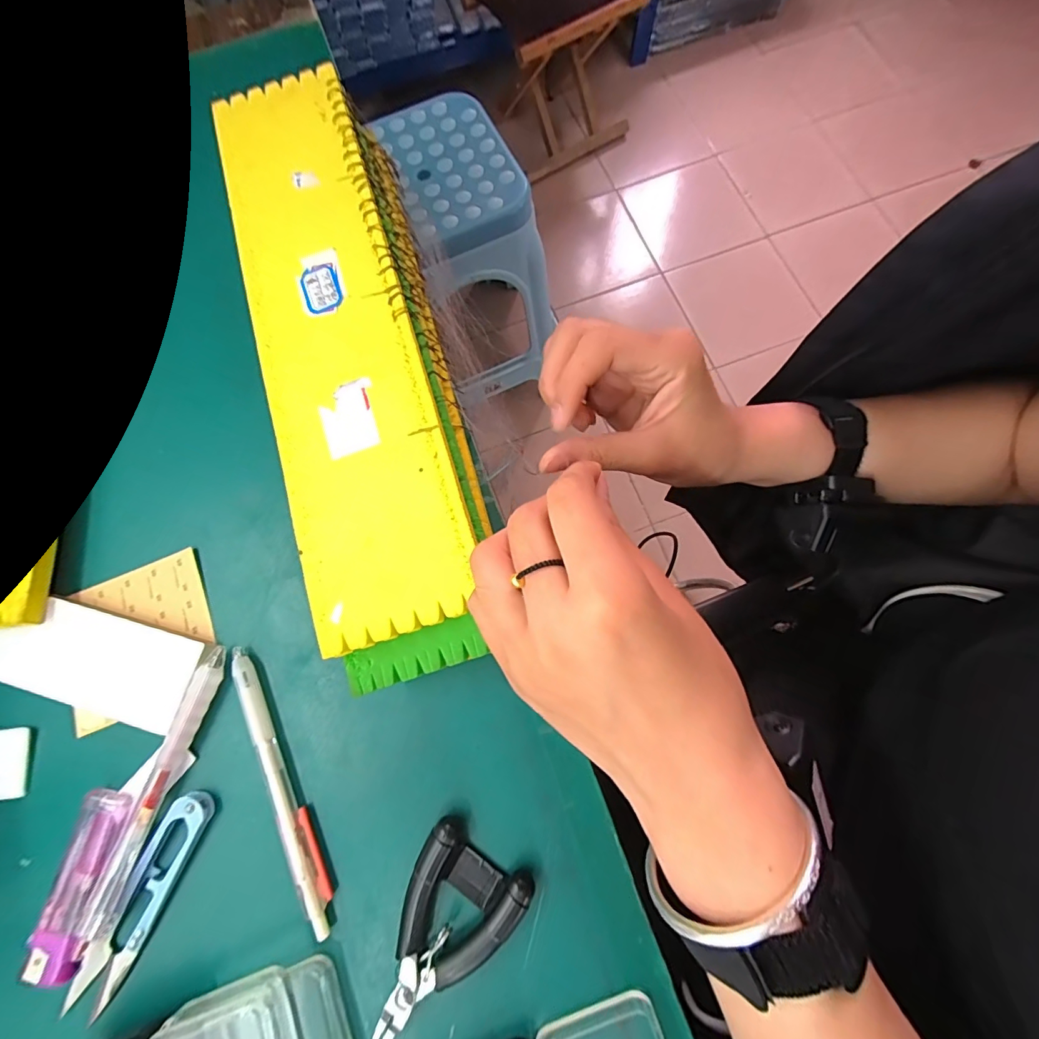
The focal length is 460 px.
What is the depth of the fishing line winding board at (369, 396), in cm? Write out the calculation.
Opposite edges: (295, 77), (414, 635)
Actual span parallel to the image plane ≈ 30.3 cm
Span in pixels = √((414 − 295)² + (635 − 77)²) = 571 px
Distance from the camera = focal length × actual span / span in pixels = 460 × 30.3 / 571 = 24.4 cm
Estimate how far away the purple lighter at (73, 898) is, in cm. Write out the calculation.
Opposite edges: (108, 789), (41, 988)
Actual span parallel to the image plane ≈ 10.2 cm
Span in pixels = √((108 − 41)² + (988 − 789)²) = 210 px
Distance from the camera = focal length × actual span / span in pixels = 460 × 10.2 / 210 = 22.3 cm
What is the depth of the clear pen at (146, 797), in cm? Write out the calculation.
Opposite edges: (224, 649), (81, 942)
Actual span parallel to the image plane ≈ 16.4 cm
Span in pixels = √((224 − 81)² + (942 − 649)²) = 326 px
Distance from the camera = focal length × actual span / span in pixels = 460 × 16.4 / 326 = 23.1 cm
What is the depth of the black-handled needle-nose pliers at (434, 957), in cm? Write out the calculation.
Opposite edges: (491, 860), (372, 1038)
Actual span parallel to the image plane ≈ 9.9 cm
Span in pixels = √((491 − 372)² + (1038 − 860)²) = 214 px
Distance from the camera = focal length × actual span / span in pixels = 460 × 9.9 / 214 = 21.3 cm
